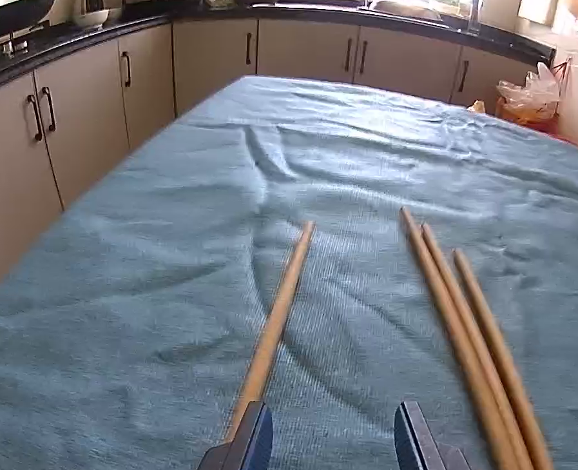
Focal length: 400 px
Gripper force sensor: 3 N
[request] Find the depth of the surface at (329, 384).
[reply] The distance between the lens and the surface at (329, 384) is 15.5 centimeters.
[request] Range to the surface at (158, 153)?
[reply] The range from the camera to the surface at (158, 153) is 33.1 centimeters.
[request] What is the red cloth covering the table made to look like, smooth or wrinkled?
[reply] Wrinkled, but it's blue, not red.
[request] Say the depth of the single chopstick at pixel (277, 320).
[reply] The single chopstick at pixel (277, 320) appears at a camera distance of 18.0 centimeters.
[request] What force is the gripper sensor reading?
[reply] The gripper force sensor reads 3 N.
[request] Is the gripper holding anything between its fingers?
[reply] No, nothing is gripped.
[request] So which is further, the surface at (337, 31) or the blue cloth at pixel (145, 281)?
[reply] When the surface at (337, 31) and the blue cloth at pixel (145, 281) are compared by camera distance, the farther is the surface at (337, 31).
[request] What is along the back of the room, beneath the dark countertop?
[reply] It is a row of light-coloured cabinets with dark handles.
